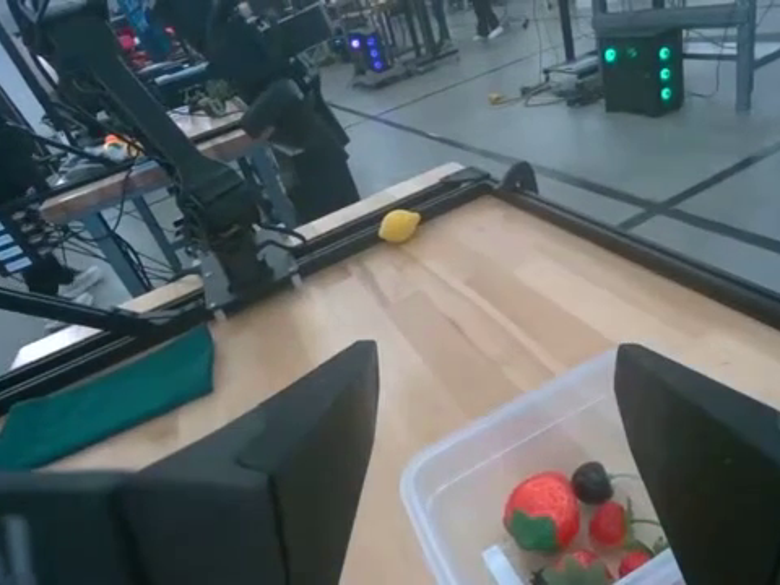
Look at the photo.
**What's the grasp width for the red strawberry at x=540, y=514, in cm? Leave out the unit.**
4

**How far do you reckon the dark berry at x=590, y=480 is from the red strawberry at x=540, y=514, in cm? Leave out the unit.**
5

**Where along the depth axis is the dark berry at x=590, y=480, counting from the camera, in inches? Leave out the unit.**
13

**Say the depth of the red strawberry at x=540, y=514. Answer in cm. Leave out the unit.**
30

